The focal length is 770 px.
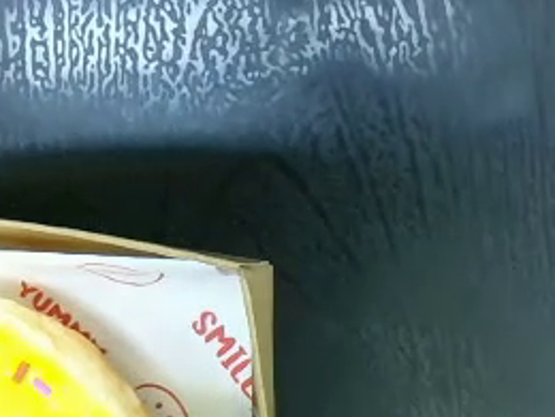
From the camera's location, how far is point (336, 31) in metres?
0.192

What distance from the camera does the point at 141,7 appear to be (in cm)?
19.0

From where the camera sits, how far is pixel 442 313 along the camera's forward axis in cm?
21.1

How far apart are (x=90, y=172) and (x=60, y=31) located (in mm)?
38

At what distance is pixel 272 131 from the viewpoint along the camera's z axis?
19.8cm

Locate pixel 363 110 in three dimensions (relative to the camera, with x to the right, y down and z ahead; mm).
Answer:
(22, -25, 197)

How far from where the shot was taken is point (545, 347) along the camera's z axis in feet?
0.703

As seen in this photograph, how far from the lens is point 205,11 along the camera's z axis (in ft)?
0.625

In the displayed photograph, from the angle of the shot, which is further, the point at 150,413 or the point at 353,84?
the point at 353,84

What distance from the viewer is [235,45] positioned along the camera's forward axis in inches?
7.59

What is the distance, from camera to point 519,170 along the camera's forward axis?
20.0 centimetres

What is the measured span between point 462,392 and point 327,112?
0.298ft

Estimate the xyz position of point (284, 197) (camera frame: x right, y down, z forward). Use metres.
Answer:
(0.002, -0.003, 0.203)

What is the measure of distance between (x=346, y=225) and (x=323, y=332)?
0.103 feet

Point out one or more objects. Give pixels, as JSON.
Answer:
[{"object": "cardboard box", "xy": [84, 240]}]

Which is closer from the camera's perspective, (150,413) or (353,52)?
(150,413)
